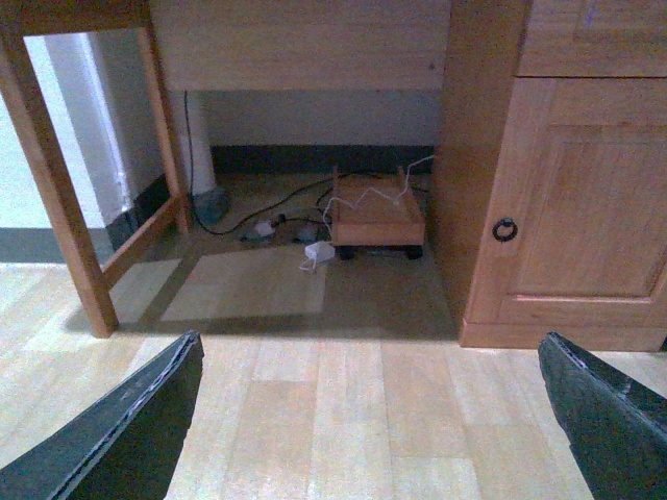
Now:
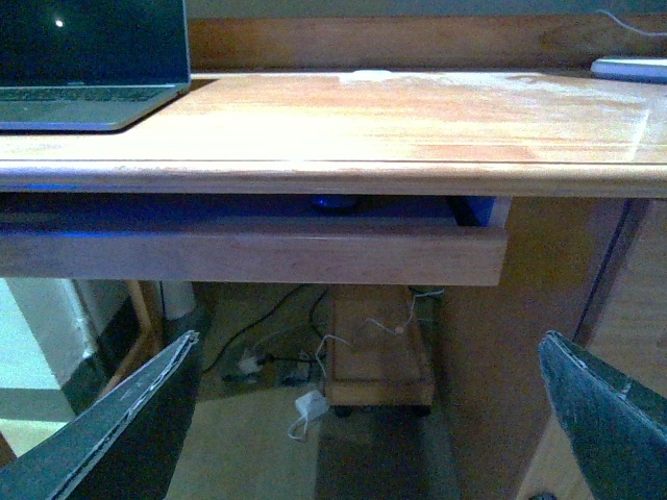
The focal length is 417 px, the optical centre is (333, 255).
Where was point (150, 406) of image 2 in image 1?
on the gripper
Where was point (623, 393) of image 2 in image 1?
on the gripper
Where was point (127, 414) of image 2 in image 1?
on the gripper
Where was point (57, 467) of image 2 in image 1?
on the gripper
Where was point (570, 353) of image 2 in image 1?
on the gripper
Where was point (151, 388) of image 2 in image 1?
on the gripper
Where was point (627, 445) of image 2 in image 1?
on the gripper
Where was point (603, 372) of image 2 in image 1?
on the gripper
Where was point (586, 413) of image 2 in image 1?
on the gripper
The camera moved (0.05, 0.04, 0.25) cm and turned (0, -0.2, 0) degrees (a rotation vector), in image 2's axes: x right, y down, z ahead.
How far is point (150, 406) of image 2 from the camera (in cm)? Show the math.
Match in image 1: it moves with the camera, so can't triangulate
Depth ≈ 7.6 cm
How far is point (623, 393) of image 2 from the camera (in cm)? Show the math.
Match in image 1: it moves with the camera, so can't triangulate
Depth ≈ 7.7 cm
